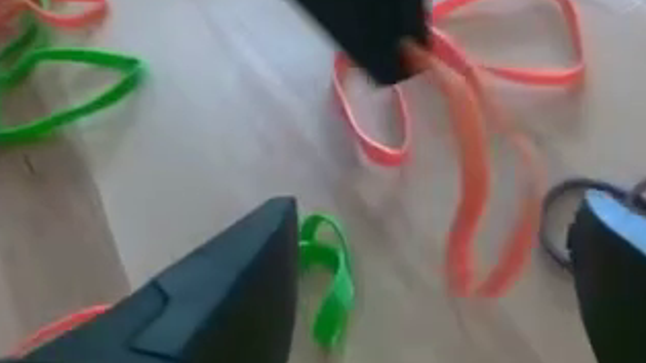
[request] Looking at this photo, what's the depth of pixel (407, 169) (inches)?
[reply] 8.4 inches
[request] Tell me the distance from the viewpoint to pixel (618, 138). (Unit: inches)
[reply] 7.8 inches
[request] Pixel (165, 126) or pixel (105, 333), which one's closer?
[reply] Pixel (105, 333)
[request] closest to cam between pixel (386, 91) and pixel (448, 304)?
[reply] Pixel (448, 304)
[request] Determine whether pixel (314, 339) is positioned at a distance of less than 10 inches from the camera. Return a boolean.
[reply] True
[request] What is the direct line distance between pixel (314, 339) and pixel (386, 91) (inches)?
[reply] 3.7 inches
